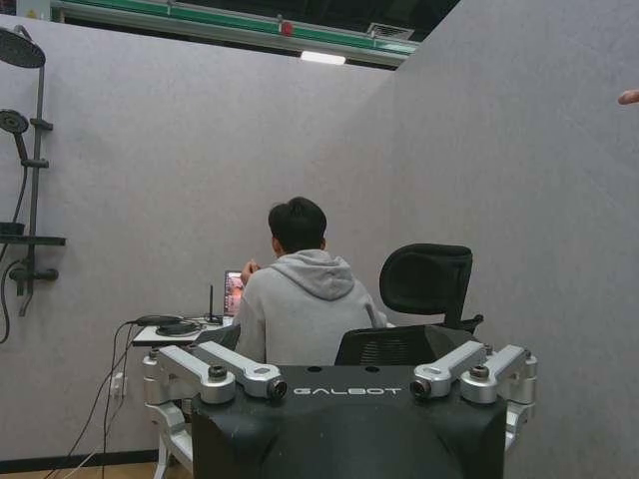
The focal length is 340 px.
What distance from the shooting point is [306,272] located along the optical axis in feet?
3.20

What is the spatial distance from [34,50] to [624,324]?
2095mm

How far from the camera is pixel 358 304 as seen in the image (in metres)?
1.02

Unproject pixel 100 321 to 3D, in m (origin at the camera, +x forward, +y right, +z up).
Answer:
(1.634, -1.033, -0.397)

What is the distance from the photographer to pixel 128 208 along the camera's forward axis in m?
1.67

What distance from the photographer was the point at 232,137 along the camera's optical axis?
5.867 feet

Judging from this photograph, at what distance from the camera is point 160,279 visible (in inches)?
66.81

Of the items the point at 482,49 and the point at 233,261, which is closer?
the point at 482,49

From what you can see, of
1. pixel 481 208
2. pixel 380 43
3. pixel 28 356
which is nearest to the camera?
pixel 481 208

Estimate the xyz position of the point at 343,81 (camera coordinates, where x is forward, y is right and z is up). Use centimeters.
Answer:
(192.1, 15.0, 87.8)

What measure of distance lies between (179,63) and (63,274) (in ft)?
3.85

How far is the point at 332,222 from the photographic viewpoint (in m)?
1.89

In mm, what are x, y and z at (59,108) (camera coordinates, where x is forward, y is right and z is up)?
(1617, -1217, 616)

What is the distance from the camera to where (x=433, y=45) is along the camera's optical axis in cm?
157.7

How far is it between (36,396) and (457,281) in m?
1.90

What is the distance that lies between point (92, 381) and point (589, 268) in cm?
199.5

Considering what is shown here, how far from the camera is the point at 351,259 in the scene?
1.91 metres

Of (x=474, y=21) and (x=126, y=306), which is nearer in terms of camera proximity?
(x=474, y=21)

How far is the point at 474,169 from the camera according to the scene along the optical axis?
126.5cm

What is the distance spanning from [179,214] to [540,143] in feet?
5.02

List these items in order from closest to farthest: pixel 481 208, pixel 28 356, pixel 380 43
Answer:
pixel 481 208 < pixel 28 356 < pixel 380 43

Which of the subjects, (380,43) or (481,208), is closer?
(481,208)

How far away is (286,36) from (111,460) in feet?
11.09
